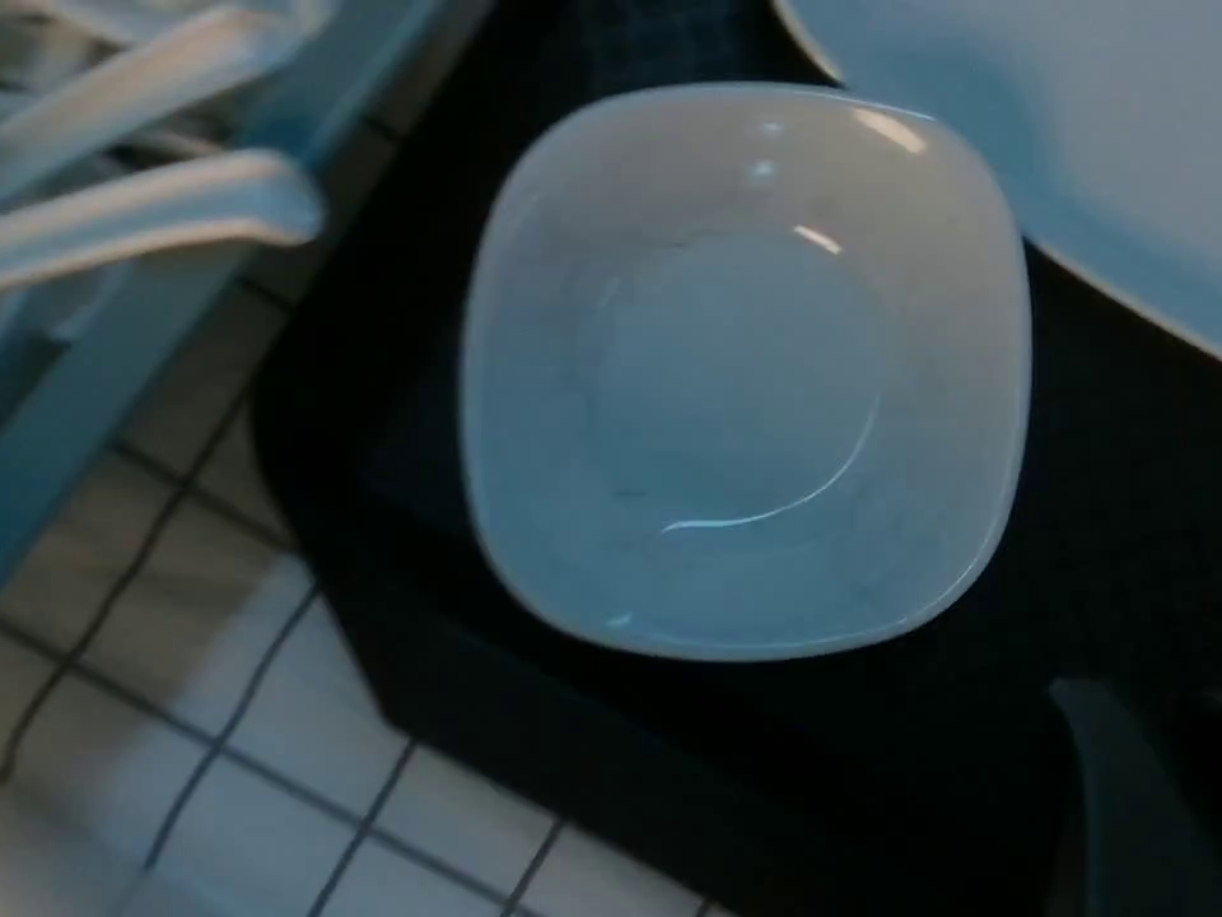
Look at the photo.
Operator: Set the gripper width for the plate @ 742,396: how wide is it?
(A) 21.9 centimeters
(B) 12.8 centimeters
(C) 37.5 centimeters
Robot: B
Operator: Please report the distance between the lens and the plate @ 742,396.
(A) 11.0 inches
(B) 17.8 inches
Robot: A
